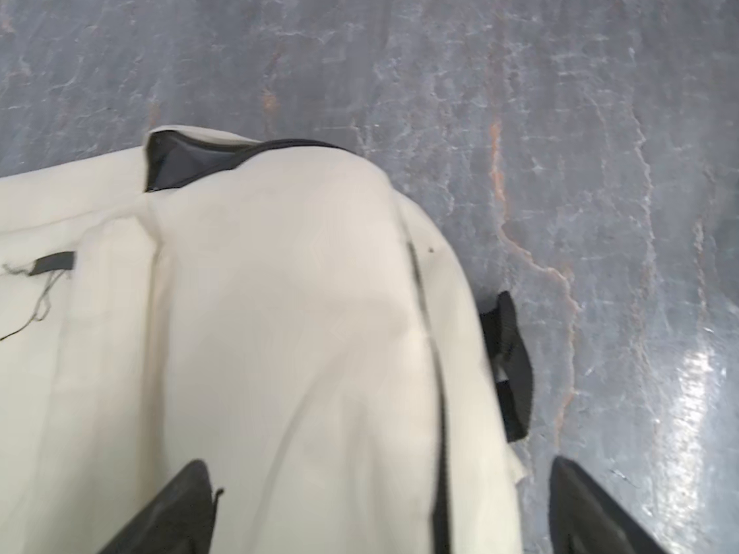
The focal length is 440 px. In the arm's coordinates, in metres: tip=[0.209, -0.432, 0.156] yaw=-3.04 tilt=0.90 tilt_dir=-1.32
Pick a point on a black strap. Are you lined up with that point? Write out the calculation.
Black strap: pixel (504, 345)
Spot straight below the gripper: (437, 452)
Error right in the image ≈ 0.037 m
Error up in the image ≈ 0.044 m
Image right, in the arm's axes = (cos(yaw), sin(yaw)) = (cos(-3.04), sin(-3.04)) = (-0.995, -0.101)
Image up, in the arm's axes = (-sin(yaw), cos(yaw)) = (0.101, -0.995)
Move = error right * image right + error up * image up = 0.037 * (-0.995, -0.101) + 0.044 * (0.101, -0.995) = (-0.032, -0.048) m
Target = tip + move = (0.209, -0.432) + (-0.032, -0.048) = (0.177, -0.480) m
Length of the move = sqrt((-0.032)^2 + (-0.048)^2) = 0.058 m
Lined up (within 0.02 m)? 0.058 >= 0.02, so no
